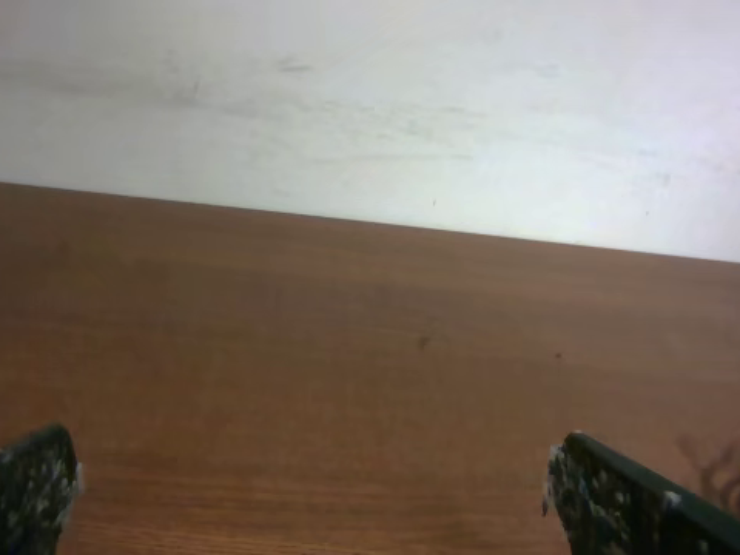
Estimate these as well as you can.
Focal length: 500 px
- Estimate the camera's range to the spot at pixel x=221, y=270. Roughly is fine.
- 0.48 m
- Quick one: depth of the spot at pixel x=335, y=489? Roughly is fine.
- 0.29 m
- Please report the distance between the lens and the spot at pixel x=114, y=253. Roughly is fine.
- 0.47 m
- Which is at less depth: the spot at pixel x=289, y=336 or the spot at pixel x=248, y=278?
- The spot at pixel x=289, y=336
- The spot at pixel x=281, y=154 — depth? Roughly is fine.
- 0.59 m
